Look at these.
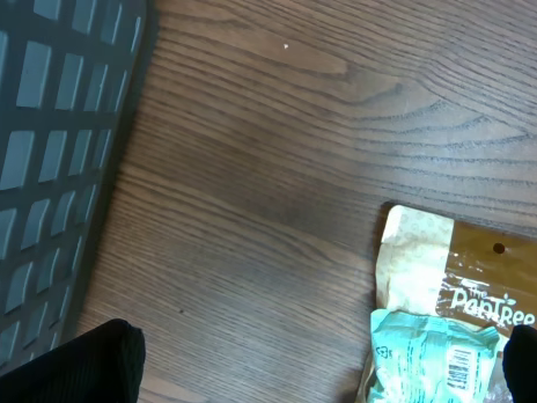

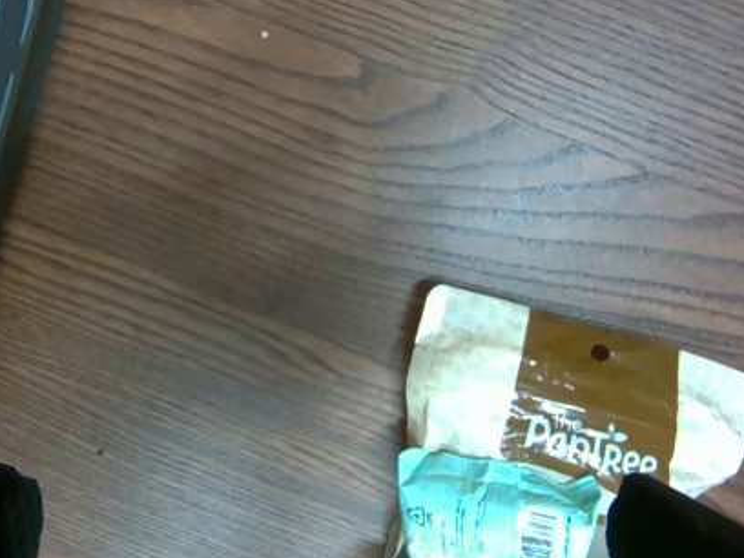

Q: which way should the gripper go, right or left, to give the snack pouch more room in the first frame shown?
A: Left
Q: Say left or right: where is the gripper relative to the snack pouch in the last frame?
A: Left
